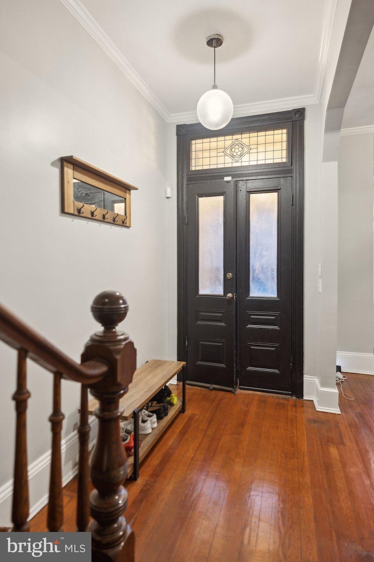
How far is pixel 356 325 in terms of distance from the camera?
3.99 m

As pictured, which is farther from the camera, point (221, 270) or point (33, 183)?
point (221, 270)

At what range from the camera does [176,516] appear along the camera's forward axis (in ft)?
5.53

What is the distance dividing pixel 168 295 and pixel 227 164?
1.52 meters

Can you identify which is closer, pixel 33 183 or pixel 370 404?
pixel 33 183

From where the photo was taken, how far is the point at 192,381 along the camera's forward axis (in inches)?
141

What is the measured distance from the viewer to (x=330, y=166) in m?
2.95

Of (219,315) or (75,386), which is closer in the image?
(75,386)

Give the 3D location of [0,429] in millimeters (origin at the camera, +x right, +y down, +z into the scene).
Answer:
(-867, 693, 1549)

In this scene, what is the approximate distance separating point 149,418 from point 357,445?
1.49 meters

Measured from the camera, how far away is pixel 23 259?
5.52ft

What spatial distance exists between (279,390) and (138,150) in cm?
264

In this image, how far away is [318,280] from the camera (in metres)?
3.16

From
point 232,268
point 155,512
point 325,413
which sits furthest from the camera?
point 232,268

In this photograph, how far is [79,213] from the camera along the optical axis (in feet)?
6.86

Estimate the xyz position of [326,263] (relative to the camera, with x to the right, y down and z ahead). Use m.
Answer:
(1.24, -0.15, 2.95)

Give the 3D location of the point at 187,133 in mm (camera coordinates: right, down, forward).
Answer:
(9, -1590, 3582)

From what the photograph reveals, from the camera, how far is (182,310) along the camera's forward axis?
3.62 meters

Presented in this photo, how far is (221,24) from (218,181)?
1.41m

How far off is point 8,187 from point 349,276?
370 centimetres

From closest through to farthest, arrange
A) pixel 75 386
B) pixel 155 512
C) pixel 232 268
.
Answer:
pixel 155 512 < pixel 75 386 < pixel 232 268

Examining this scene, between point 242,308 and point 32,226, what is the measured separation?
224 centimetres

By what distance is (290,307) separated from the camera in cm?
327
